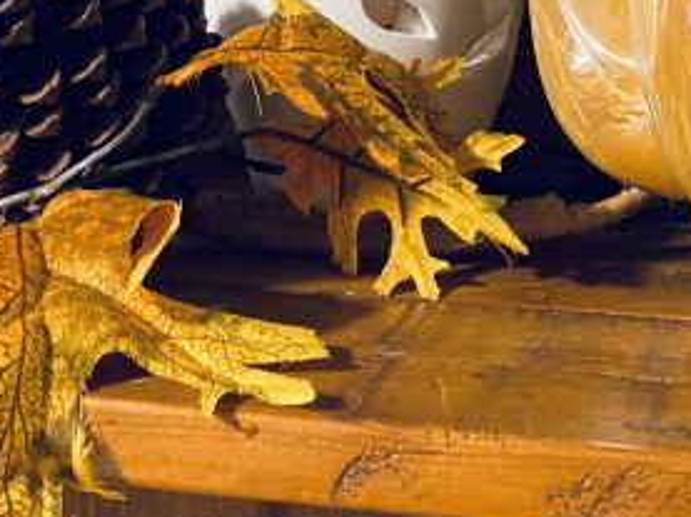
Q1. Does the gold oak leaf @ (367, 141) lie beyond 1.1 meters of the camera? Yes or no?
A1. no

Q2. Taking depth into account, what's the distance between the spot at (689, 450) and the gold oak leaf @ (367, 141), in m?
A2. 0.132

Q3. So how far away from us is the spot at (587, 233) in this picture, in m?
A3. 0.663

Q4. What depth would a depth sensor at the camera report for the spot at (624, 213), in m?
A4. 0.669

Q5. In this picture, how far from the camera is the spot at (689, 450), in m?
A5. 0.505

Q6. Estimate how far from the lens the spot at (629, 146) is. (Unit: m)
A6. 0.602

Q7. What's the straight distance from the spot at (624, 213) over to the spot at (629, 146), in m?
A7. 0.072

